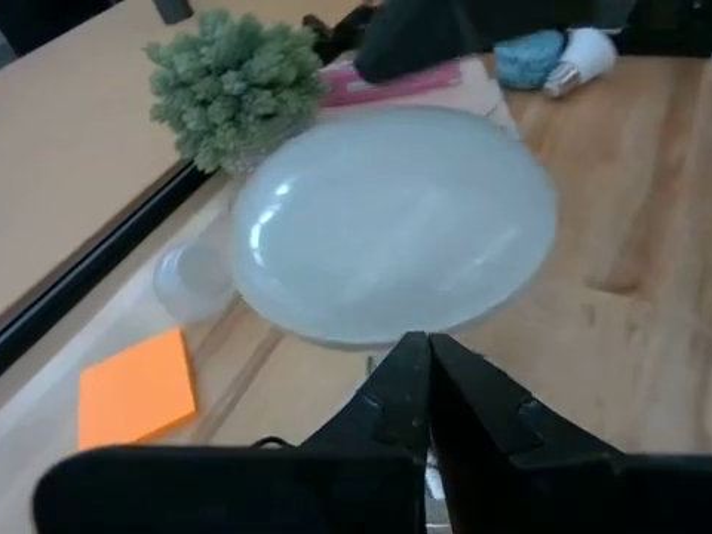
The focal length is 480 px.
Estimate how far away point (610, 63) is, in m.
0.429
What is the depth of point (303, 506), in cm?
3.5
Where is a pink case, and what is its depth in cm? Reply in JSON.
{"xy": [359, 95], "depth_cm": 48.9}
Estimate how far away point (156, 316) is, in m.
0.366
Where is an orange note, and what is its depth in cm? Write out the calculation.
Pixel: (135, 387)
Edge pixels: (79, 402), (191, 378)
Apparent size = √((191 − 79)² + (402 − 378)²) = 115 px
Actual size ≈ 7.8 cm
Distance = focal length × actual size / apparent size = 480 × 7.8 / 115 = 32.6 cm
